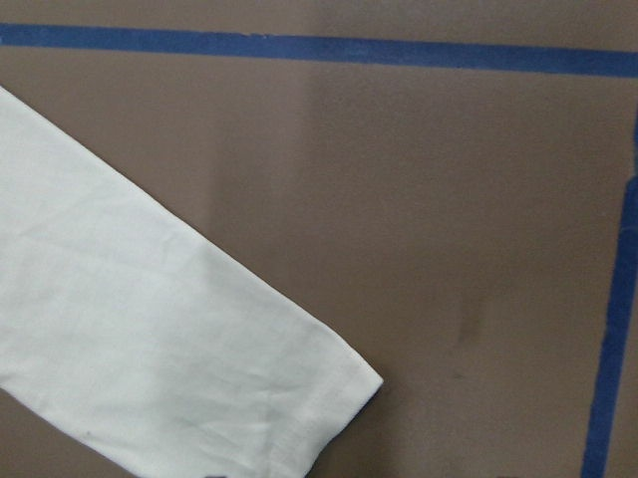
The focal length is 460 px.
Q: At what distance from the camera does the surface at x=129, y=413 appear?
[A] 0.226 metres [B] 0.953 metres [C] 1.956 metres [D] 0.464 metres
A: A
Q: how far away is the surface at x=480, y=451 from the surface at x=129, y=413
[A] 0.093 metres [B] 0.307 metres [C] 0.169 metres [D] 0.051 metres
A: C
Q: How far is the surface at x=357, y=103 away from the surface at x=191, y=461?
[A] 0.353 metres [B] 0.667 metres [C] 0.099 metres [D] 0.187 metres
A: D
